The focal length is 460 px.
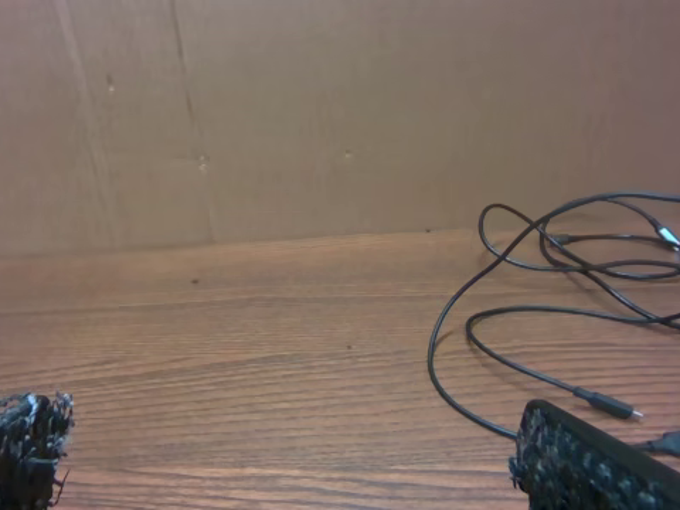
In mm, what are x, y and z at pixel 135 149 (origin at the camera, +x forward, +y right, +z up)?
(588, -273, 141)

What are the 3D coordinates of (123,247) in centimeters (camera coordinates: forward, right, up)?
(64.5, -31.6, 1.1)

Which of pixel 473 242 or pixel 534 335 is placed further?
pixel 473 242

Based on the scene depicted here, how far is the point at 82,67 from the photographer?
54.5 centimetres

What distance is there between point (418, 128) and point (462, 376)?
330mm

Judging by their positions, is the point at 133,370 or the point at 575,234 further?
the point at 575,234

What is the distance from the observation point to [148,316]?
1.567 feet

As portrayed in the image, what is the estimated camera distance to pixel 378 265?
1.822 ft

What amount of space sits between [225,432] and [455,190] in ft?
1.409

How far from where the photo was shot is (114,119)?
572 mm

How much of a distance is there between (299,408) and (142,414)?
12.5 centimetres

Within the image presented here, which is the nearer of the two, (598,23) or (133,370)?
(133,370)

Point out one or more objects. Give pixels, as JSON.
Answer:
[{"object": "cables", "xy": [619, 276]}]

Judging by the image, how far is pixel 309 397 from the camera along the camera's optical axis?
362 millimetres

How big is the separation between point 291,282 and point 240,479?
25.8 centimetres

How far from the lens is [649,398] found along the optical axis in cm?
34.9

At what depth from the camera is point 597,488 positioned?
0.246ft

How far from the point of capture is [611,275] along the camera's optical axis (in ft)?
1.661
